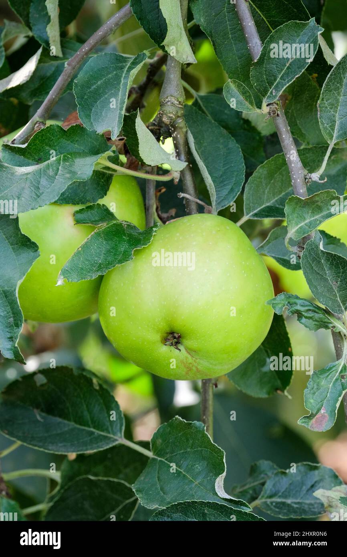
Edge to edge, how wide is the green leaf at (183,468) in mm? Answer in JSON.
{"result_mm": 45}
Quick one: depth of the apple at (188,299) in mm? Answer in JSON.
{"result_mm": 395}
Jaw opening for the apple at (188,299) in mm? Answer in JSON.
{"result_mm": 80}
